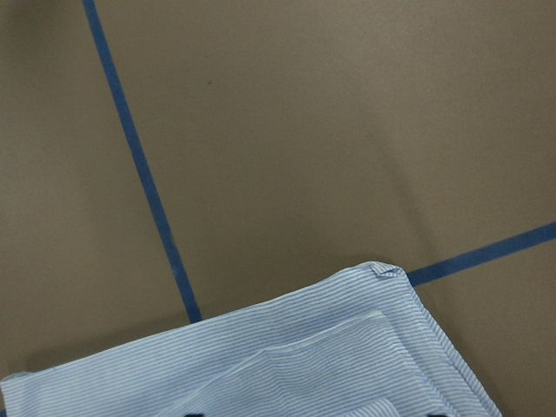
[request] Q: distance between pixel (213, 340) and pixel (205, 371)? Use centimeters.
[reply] 2.3 centimeters
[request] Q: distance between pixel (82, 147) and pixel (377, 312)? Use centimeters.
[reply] 25.7 centimeters
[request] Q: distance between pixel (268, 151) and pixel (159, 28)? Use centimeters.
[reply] 13.4 centimeters
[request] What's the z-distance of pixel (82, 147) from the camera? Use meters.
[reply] 0.322 meters
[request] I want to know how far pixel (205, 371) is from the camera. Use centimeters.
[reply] 28.0 centimeters
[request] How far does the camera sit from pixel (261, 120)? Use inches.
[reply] 11.5 inches
